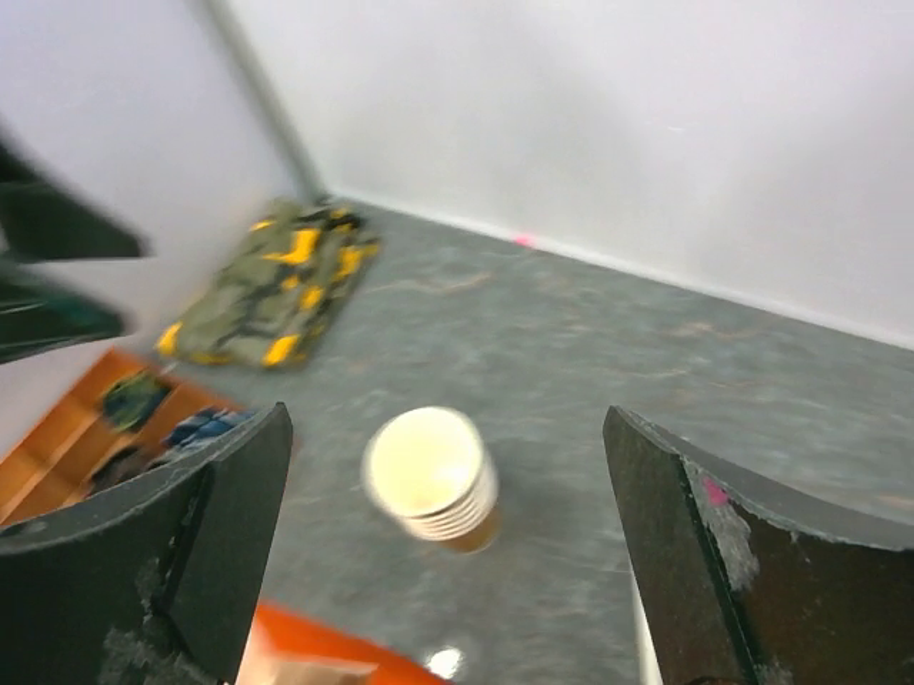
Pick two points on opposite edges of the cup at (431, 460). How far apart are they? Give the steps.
True size ≈ 10.8 cm
Edges: (431, 407), (431, 540)
Size in pixels = 540 − 407 = 133 px
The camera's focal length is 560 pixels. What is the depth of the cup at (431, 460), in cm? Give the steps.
Depth = focal length × true size / size in pixels = 560 × 10.8 / 133 = 45.5 cm
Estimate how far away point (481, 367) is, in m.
0.660
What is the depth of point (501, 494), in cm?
56.3
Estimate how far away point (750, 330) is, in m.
0.601
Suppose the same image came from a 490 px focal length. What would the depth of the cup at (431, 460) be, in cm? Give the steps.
Depth = focal length × true size / size in pixels = 490 × 10.8 / 133 = 39.8 cm
